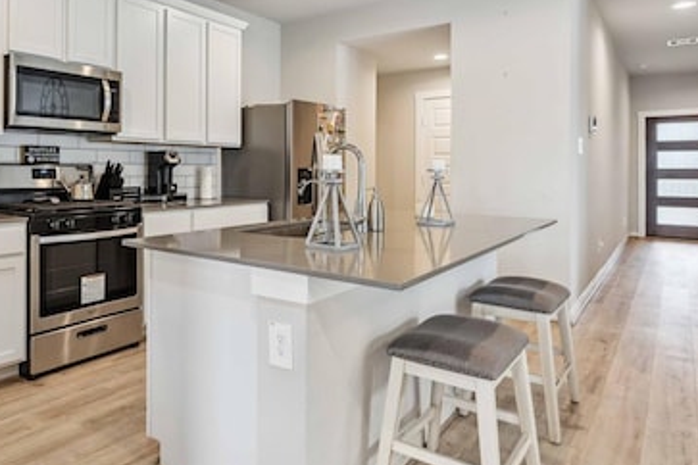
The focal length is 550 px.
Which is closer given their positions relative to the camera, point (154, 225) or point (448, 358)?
point (448, 358)

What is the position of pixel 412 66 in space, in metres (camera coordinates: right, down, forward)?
(0.72, -2.00, 6.61)

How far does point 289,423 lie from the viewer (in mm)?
1623

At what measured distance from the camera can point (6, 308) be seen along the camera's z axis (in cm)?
261

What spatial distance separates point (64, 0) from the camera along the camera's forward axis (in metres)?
2.99

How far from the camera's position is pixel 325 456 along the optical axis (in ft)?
5.65

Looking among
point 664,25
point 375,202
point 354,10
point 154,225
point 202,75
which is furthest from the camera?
point 664,25

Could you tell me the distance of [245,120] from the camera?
473 centimetres

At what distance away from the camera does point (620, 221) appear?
8.22 metres

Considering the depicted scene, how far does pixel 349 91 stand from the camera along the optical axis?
17.9 feet

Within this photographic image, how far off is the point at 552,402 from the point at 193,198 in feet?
10.0

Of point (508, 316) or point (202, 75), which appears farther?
point (202, 75)

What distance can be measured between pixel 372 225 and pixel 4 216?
6.38 ft

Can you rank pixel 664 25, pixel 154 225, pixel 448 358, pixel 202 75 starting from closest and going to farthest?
pixel 448 358
pixel 154 225
pixel 202 75
pixel 664 25

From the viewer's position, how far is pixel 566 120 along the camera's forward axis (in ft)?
13.8

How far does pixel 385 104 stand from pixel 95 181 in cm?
448

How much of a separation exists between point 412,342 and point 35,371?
84.5 inches

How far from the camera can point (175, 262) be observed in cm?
192

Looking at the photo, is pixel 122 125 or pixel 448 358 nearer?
pixel 448 358

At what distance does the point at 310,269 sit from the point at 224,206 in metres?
2.75

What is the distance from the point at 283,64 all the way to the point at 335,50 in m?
0.62

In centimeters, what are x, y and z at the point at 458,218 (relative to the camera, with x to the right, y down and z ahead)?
(57, -9, 314)

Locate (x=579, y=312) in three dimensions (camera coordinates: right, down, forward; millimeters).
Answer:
(1731, 591, 4727)
